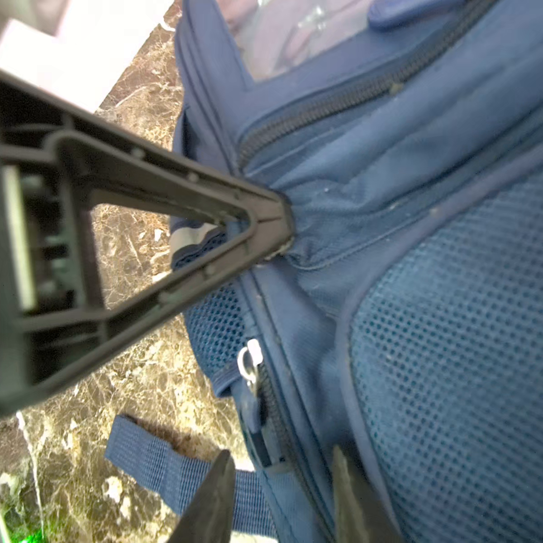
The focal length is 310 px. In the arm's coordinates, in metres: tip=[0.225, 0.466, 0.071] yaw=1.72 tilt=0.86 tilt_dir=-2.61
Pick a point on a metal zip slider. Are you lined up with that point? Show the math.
Metal zip slider: at (248, 372)
Spot straight below the gripper: (285, 441)
Offset right in the image ≈ -0.013 m
Offset up in the image ≈ 0.021 m
Image right, in the arm's axes = (cos(yaw), sin(yaw)) = (cos(1.72), sin(1.72)) = (-0.149, 0.989)
Image up, in the arm's axes = (-sin(yaw), cos(yaw)) = (-0.989, -0.149)
Move = offset right × image right + offset up × image up = -0.013 × (-0.149, 0.989) + 0.021 × (-0.989, -0.149) = (-0.019, -0.016) m
Target = tip + move = (0.225, 0.466) + (-0.019, -0.016) = (0.206, 0.450) m
Distance to move = √((-0.019)² + (-0.016)²) = 0.025 m
Lined up (within 0.02 m)? 0.025 ≥ 0.02, so no
